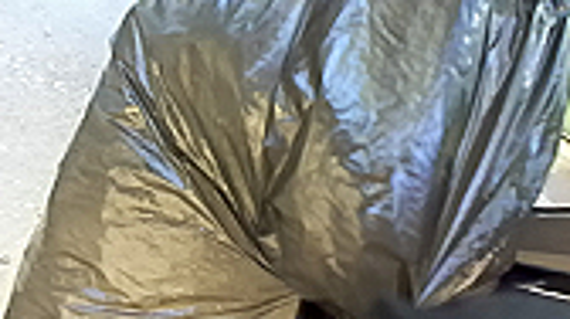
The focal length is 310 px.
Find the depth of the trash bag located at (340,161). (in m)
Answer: About 0.127 m from the camera.
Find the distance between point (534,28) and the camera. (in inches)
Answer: I'd estimate 5.5 in.
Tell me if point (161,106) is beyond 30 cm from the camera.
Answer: nope
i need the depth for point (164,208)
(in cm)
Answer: It's 14.0 cm away.
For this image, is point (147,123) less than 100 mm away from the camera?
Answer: nope
